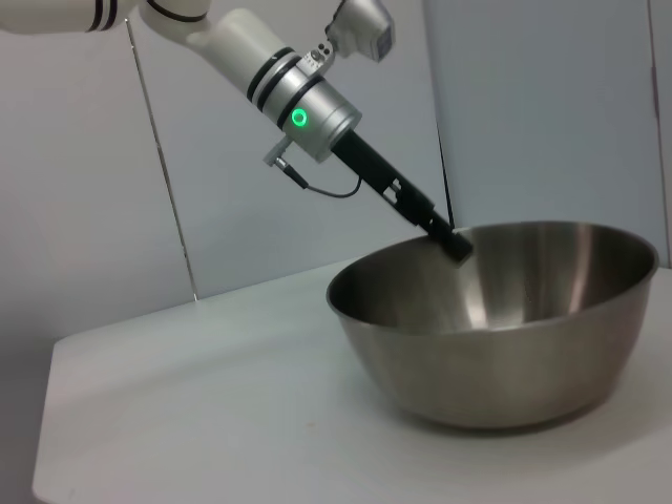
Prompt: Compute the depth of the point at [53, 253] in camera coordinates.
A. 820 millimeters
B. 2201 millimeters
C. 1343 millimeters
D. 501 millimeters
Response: A

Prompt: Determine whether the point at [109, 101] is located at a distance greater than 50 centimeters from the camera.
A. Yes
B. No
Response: A

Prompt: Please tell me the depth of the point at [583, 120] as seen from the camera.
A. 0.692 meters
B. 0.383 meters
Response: A

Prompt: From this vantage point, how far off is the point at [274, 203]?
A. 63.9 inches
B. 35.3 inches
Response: B

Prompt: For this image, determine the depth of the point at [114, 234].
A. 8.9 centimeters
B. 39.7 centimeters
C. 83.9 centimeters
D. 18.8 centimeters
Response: C

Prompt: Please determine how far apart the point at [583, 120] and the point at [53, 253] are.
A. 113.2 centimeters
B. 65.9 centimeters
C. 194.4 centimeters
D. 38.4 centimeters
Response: B

